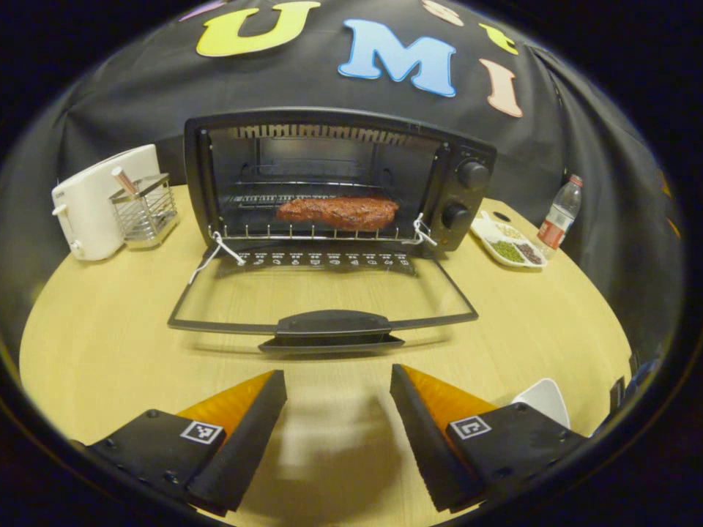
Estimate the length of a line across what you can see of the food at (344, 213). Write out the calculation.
True size ~ 12.5 cm
Opposite edges: (277, 213), (394, 213)
Size in the image = 394 - 277 = 117 px
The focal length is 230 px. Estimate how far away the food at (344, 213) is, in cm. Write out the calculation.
Distance = focal length * true size / size in the image = 230 * 12.5 / 117 = 24.6 cm
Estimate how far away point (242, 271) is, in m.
0.28
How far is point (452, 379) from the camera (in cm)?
17.6
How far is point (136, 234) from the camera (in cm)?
27.4
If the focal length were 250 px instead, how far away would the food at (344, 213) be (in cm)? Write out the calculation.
Distance = focal length * true size / size in the image = 250 * 12.5 / 117 = 26.7 cm
